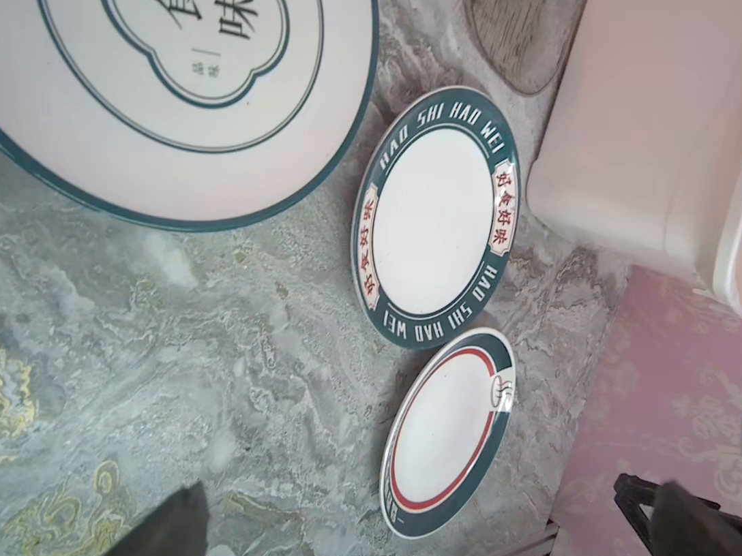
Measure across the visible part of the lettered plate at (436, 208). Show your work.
True size ≈ 17.7 cm
Edge pixels: (402, 345), (468, 89)
Size in pixels = √((468 - 402)² + (345 - 89)²) = 264 px
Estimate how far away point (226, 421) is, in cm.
25.9
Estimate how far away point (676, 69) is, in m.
0.359
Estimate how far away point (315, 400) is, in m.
0.305
